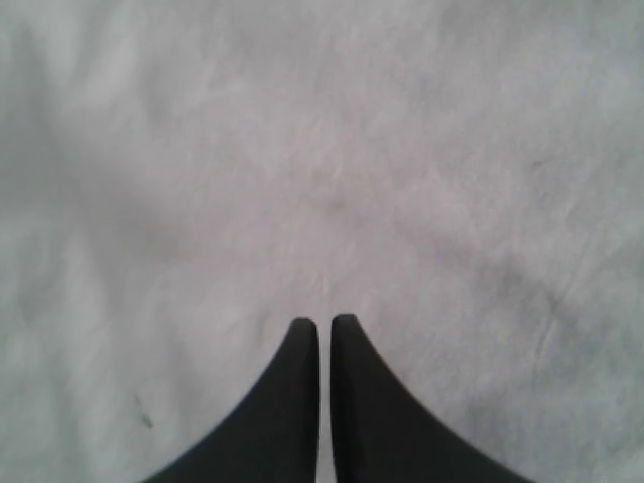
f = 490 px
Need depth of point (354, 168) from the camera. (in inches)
About 5.7 in
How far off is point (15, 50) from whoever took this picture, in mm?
About 185 mm
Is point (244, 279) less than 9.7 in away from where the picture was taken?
Yep
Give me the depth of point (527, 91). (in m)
About 0.128 m
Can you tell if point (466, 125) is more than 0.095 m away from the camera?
Yep
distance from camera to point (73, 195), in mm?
About 181 mm
